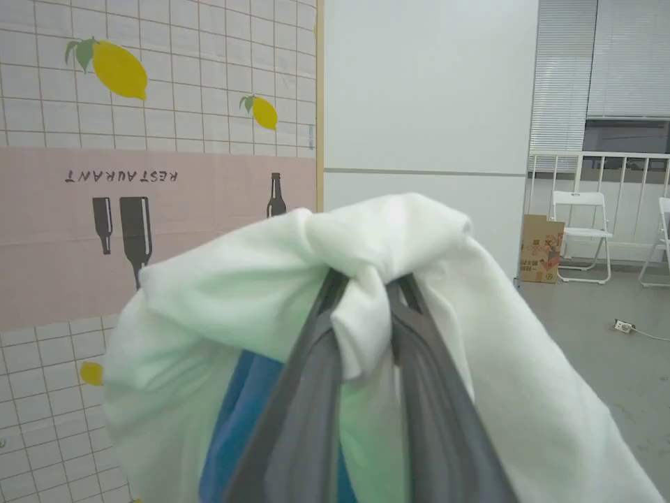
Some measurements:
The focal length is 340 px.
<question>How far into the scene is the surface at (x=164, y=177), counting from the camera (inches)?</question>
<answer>From the lens, the surface at (x=164, y=177) is about 18.8in away.</answer>
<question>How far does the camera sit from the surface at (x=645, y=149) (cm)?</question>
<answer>Relative to the camera, the surface at (x=645, y=149) sits at a depth of 264.1cm.</answer>
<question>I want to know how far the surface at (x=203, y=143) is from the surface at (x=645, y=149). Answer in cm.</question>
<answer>The real-world distance between the surface at (x=203, y=143) and the surface at (x=645, y=149) is approximately 361.8cm.</answer>
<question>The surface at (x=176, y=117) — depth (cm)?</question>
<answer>The camera is separated from the surface at (x=176, y=117) by 47.0cm.</answer>
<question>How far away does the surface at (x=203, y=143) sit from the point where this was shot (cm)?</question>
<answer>The camera is separated from the surface at (x=203, y=143) by 49.1cm.</answer>
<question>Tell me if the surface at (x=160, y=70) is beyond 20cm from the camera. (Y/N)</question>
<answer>Y.</answer>
